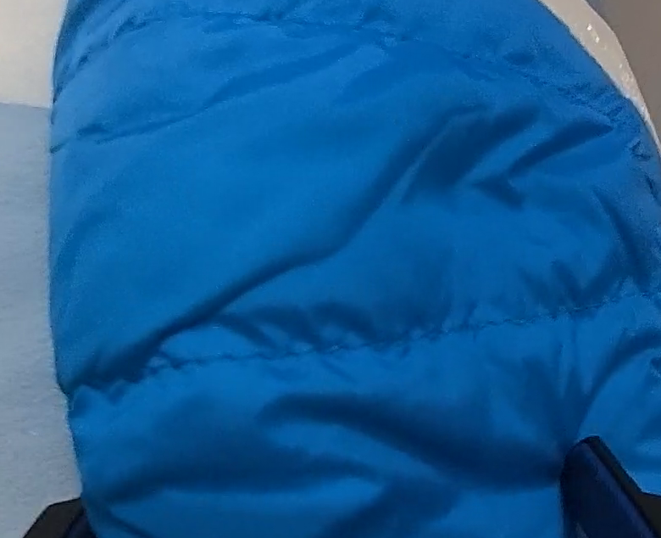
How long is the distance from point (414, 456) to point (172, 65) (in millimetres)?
82

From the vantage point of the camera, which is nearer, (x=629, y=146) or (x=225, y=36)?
(x=225, y=36)

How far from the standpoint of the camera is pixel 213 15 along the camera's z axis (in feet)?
0.309

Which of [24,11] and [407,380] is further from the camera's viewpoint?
[24,11]

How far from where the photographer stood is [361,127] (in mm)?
91

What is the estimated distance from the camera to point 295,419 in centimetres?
7.4

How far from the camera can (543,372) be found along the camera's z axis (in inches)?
3.86

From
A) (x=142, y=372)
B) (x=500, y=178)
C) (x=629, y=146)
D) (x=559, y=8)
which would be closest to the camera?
(x=142, y=372)

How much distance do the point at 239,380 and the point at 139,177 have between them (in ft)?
0.127

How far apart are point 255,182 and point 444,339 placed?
4.2 centimetres

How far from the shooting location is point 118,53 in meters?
0.093

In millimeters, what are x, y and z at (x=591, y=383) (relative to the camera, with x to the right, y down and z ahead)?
(59, 26, 106)

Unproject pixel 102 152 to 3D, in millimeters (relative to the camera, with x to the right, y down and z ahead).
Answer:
(-42, -22, 88)

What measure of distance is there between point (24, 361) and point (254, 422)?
0.064m

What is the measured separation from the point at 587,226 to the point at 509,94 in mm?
36

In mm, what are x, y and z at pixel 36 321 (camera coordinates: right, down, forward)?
(-67, 11, 105)

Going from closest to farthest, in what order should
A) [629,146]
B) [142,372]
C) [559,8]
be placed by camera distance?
[142,372] → [629,146] → [559,8]

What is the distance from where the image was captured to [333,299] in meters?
0.081

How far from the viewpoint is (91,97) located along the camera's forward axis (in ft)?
0.306

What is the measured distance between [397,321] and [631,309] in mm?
74

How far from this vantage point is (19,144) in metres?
0.111

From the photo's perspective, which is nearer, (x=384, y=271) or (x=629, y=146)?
(x=384, y=271)

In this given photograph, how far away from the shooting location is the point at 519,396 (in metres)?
0.093
